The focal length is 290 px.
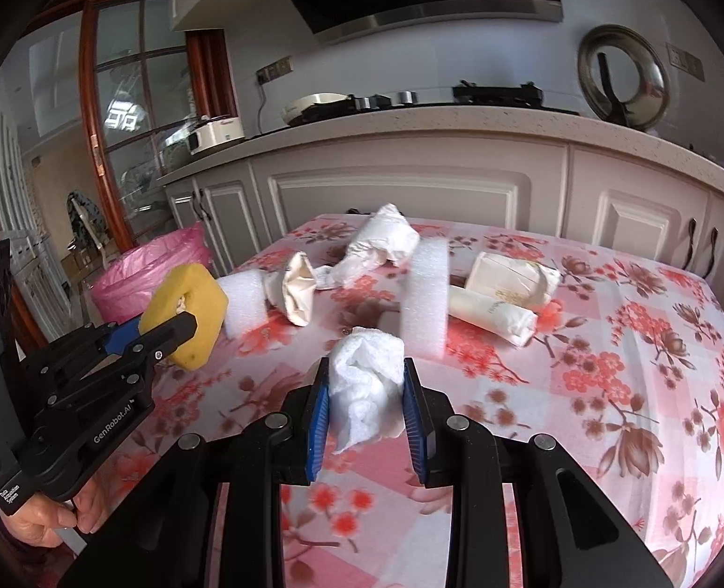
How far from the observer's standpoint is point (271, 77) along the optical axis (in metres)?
1.10

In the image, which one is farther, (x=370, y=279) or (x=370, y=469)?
(x=370, y=279)

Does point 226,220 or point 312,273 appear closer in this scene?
point 312,273

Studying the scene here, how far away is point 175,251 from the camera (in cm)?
37.1

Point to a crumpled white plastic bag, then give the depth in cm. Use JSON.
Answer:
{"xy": [380, 249], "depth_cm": 34.8}

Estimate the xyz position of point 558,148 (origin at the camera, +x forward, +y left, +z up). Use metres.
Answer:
(0.326, -0.300, 0.225)

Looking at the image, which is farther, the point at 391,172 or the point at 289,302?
the point at 391,172

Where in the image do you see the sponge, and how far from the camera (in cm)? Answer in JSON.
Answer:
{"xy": [190, 306], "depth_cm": 17.1}

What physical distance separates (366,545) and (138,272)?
420mm

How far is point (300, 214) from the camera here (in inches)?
28.11

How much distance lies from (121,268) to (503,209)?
748 mm

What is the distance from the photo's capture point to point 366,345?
0.11 meters

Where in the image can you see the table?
[621, 362]

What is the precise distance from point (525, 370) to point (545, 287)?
0.09 metres

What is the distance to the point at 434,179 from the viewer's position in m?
0.48

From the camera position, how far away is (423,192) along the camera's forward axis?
508 mm

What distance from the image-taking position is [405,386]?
104mm

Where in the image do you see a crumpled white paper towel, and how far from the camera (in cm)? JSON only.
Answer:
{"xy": [366, 386], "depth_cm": 10.3}

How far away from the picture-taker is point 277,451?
0.221 feet

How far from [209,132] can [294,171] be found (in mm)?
815

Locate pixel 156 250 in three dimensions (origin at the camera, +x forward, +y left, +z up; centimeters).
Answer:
(50.3, 44.0, 9.4)

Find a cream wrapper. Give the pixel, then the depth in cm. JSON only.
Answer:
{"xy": [297, 287], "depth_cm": 29.5}
